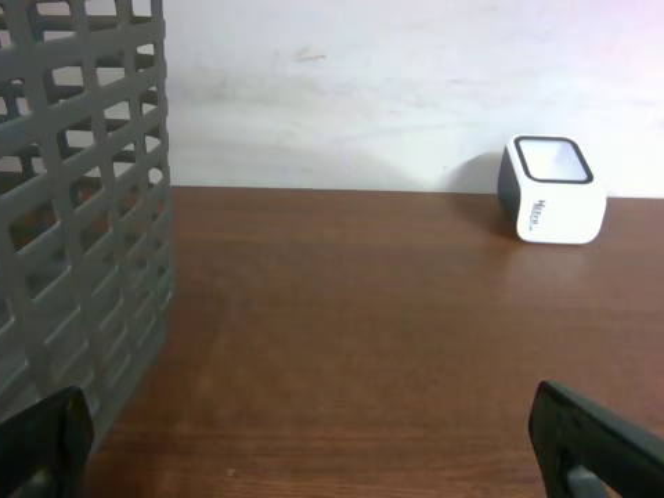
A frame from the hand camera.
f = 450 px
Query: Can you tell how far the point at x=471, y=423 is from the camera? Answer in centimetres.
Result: About 29.5 cm
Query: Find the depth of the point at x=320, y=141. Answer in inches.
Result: About 23.7 in
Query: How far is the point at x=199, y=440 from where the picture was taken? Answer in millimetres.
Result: About 276 mm
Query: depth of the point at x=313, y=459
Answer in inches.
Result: About 10.6 in
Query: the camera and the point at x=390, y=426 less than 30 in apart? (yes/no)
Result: Yes
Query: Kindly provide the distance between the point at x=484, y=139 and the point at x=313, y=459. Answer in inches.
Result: About 18.6 in
